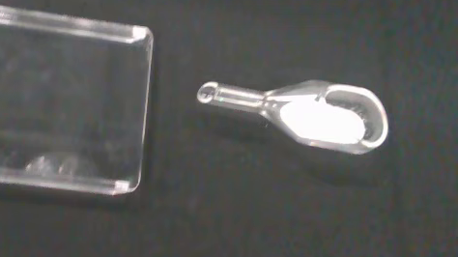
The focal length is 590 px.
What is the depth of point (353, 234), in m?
0.319
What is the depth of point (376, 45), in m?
0.367
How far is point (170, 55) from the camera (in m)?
0.343
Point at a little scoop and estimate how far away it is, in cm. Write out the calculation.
Location: (321, 114)
Edge pixels: (198, 91), (388, 126)
Size in the image = √((388 - 198)² + (126 - 91)²) = 193 px
Actual size ≈ 10.7 cm
Depth = focal length · actual size / size in the image = 590 · 10.7 / 193 = 32.7 cm
